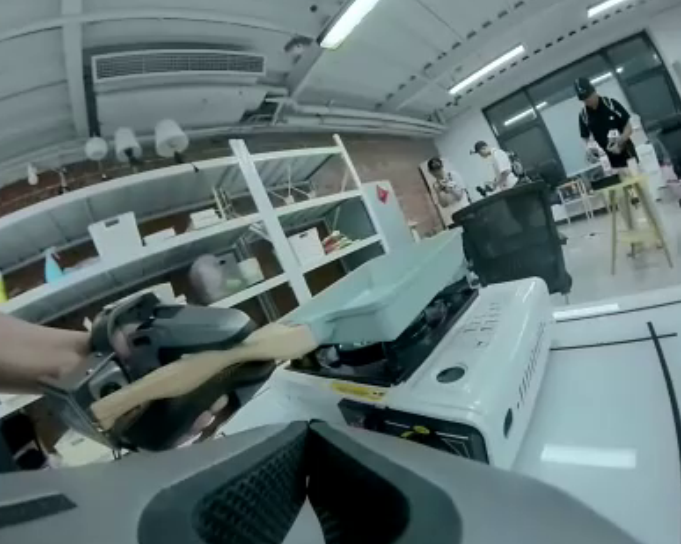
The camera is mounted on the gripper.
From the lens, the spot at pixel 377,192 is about 97 inches away.
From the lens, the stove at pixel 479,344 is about 9 inches away.
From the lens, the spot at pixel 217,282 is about 56 inches away.
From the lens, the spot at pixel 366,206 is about 92 inches away.
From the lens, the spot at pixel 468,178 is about 190 inches away.
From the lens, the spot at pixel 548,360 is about 10 inches away.
